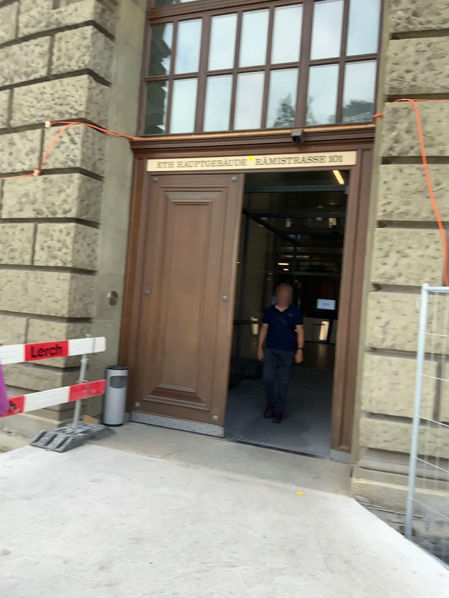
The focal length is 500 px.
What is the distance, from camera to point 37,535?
3018mm

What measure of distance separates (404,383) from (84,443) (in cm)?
290

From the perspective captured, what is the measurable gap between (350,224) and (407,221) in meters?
1.06

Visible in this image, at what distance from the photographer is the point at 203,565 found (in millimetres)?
2863

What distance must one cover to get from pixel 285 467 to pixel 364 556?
136 centimetres

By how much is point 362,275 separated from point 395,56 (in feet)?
5.84

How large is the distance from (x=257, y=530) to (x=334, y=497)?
0.77 metres

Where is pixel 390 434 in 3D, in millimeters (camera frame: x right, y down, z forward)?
(1288, 1072, 3896)

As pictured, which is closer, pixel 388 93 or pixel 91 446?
pixel 388 93

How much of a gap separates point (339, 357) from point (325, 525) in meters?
1.79

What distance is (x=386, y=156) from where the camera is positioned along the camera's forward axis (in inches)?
157

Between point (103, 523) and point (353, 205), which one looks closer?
point (103, 523)

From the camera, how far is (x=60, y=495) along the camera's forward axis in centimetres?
357

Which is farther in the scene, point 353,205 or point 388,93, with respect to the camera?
point 353,205

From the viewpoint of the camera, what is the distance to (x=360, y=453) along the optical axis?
3979mm

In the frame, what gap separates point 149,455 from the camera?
4453 mm

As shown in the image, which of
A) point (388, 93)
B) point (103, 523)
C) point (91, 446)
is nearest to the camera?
point (103, 523)

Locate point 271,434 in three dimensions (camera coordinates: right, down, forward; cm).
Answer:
(46, 137, 498)

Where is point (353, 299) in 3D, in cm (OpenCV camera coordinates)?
(120, 2, 471)

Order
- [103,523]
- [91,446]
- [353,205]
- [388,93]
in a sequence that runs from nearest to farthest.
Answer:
1. [103,523]
2. [388,93]
3. [91,446]
4. [353,205]

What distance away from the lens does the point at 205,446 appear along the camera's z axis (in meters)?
4.76

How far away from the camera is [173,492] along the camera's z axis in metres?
3.74

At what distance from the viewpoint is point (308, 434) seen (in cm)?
500
